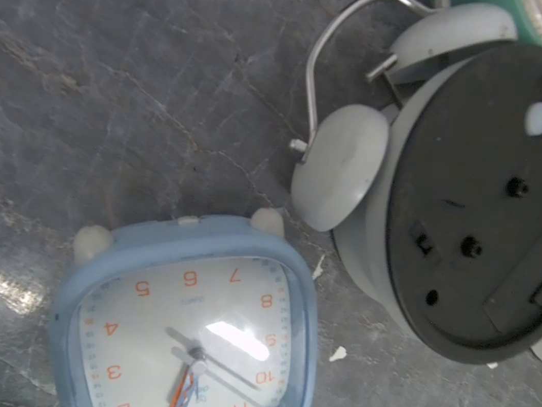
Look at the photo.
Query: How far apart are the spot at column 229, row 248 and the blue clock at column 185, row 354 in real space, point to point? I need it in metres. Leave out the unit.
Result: 0.040
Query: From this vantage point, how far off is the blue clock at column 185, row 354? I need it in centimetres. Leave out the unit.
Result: 11.4
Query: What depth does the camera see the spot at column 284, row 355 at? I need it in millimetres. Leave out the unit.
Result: 126
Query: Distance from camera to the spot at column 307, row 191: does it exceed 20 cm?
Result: no
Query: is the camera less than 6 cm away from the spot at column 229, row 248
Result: no
